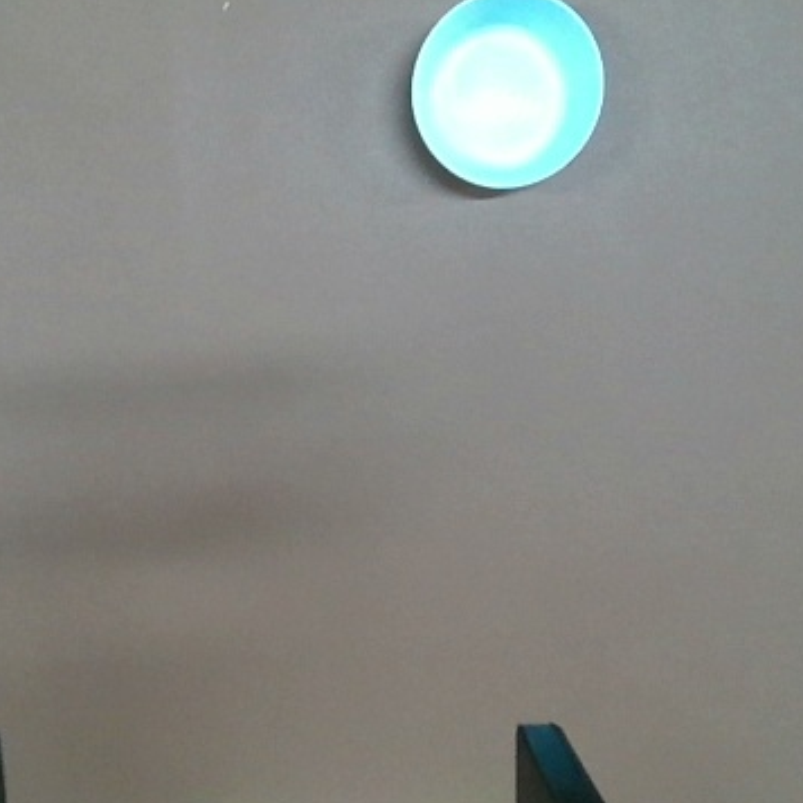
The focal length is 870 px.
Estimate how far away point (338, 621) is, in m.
0.665
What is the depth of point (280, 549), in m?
0.654
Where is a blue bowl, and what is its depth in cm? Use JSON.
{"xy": [509, 66], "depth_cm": 57.4}
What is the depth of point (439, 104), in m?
0.577
